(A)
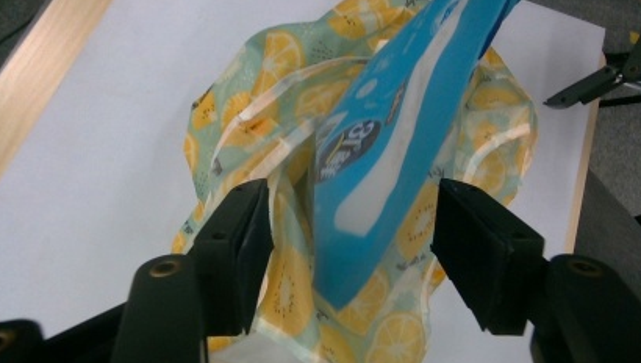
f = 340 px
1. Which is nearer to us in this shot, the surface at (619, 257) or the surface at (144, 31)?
surface at (144, 31)
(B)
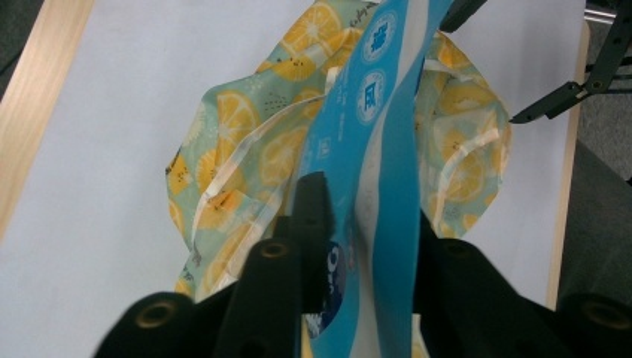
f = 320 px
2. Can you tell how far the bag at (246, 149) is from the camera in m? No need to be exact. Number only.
0.19
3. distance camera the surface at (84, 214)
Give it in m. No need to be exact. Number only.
0.30
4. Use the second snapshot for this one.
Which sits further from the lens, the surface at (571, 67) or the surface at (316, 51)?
surface at (571, 67)
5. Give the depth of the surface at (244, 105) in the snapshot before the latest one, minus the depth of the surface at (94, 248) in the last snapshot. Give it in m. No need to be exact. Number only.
-0.09
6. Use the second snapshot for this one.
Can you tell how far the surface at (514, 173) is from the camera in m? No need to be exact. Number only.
0.31
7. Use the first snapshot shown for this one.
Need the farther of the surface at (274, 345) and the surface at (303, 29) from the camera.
surface at (274, 345)
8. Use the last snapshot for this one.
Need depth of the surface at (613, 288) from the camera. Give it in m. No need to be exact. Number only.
0.39
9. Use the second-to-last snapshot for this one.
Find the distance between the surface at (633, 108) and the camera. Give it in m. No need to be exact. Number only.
1.17
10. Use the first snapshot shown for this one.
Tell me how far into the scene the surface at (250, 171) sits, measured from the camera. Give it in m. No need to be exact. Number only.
0.18
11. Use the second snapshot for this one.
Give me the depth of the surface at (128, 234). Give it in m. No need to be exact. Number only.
0.30
